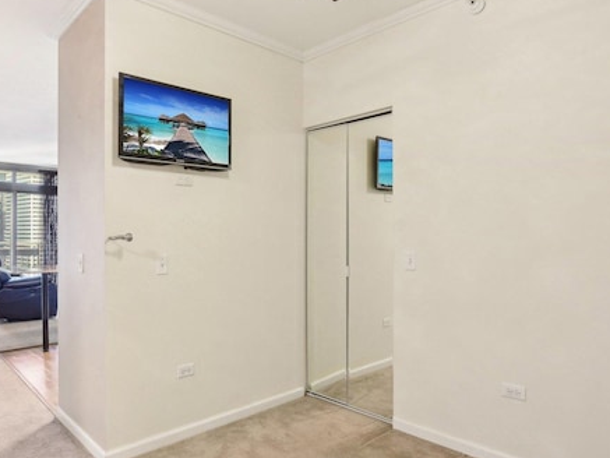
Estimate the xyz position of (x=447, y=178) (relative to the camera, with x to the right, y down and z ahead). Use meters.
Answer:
(0.84, -0.31, 2.86)

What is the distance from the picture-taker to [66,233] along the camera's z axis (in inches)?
111

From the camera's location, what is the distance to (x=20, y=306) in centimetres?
590

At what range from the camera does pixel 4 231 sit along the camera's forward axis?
27.7 feet

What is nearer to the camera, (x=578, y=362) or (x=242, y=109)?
(x=578, y=362)

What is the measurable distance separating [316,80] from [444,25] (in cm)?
103

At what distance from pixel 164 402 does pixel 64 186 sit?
5.05 feet

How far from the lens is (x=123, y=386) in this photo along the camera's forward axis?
2494mm

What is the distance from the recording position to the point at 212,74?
3.00 m

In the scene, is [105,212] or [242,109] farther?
[242,109]

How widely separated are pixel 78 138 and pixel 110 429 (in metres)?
1.74

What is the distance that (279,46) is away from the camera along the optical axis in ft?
11.2

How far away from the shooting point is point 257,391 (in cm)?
326

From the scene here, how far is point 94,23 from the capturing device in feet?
8.34

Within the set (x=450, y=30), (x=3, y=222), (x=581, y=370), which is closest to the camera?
(x=581, y=370)

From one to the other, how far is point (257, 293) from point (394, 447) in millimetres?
1301

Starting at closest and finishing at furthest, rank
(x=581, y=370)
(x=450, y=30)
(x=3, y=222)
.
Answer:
(x=581, y=370) → (x=450, y=30) → (x=3, y=222)

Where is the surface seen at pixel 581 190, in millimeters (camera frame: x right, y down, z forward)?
(1345, -188, 2425)

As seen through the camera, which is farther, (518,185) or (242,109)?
(242,109)

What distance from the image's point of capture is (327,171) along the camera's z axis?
11.9 ft

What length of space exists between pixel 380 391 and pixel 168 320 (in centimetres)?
159

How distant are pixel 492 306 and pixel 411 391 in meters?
0.77

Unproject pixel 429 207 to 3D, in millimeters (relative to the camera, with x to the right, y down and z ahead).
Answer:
(755, -133, 2932)
